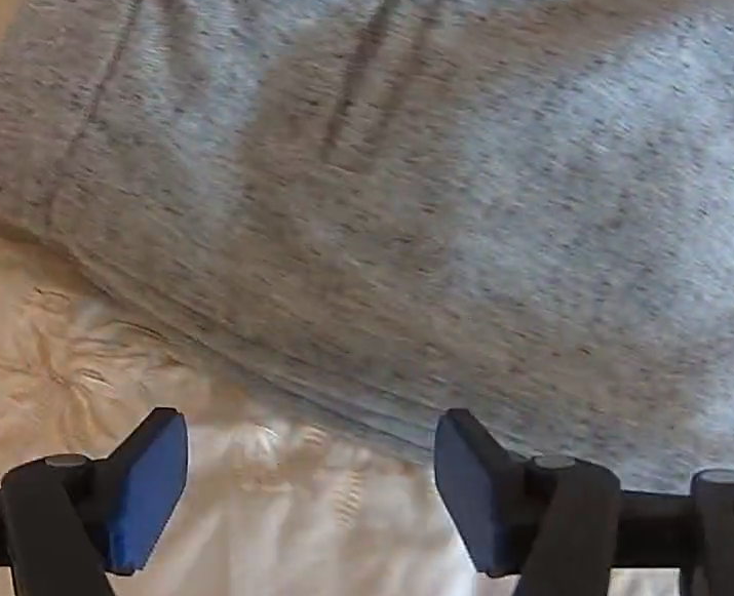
- Figure out the depth difference between the spot at pixel (330,573) and the closer spot at pixel (29,516)
- 11.0cm
- Please tell me the depth of the spot at pixel (231,5) as seen from the camera.
- 19.7cm
- 10cm — is the spot at pixel (513,359) closer than that to the camera? Return a boolean.
- false
- Give me the depth of the spot at pixel (594,4).
- 20.8cm
- Please compute the straight-line distance between the spot at pixel (231,5) and the spot at pixel (29,516).
- 15.6cm
- what is distance of the spot at pixel (539,83) to the camera
- 19.7cm
